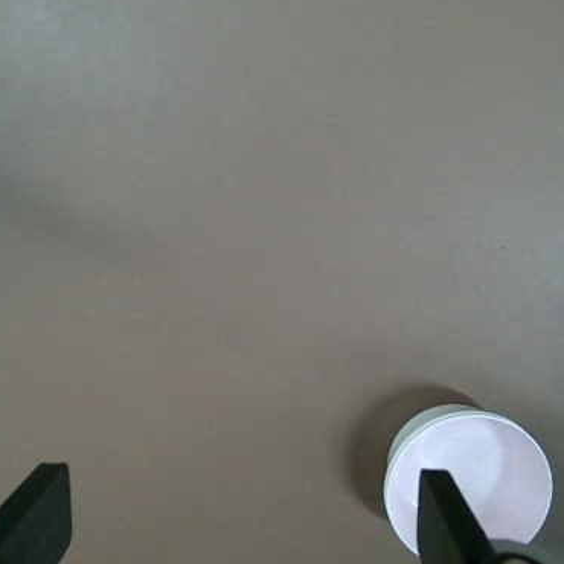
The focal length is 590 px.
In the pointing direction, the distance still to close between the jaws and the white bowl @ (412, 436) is 24.1 centimeters.
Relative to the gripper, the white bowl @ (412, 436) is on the right.
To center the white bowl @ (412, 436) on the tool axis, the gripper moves 10.0 centimeters right and 6.8 centimeters down.
